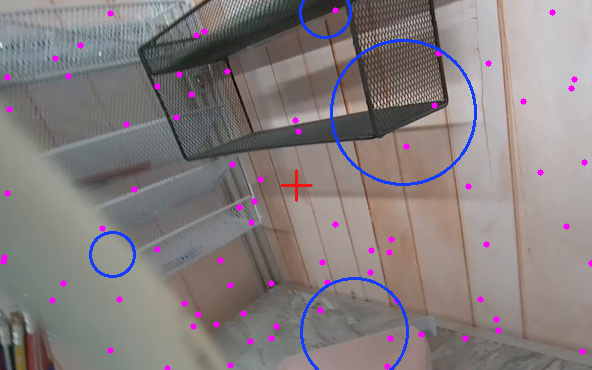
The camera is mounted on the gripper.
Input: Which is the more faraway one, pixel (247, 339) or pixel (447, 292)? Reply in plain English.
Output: My answer is pixel (247, 339).
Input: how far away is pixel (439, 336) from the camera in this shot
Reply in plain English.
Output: Roughly 42.2 cm from the viewpoint.
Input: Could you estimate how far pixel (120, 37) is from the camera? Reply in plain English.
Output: I'd say 59.0 cm.
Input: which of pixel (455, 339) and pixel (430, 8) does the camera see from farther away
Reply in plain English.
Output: pixel (455, 339)
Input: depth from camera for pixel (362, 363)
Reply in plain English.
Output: 37.6 cm.
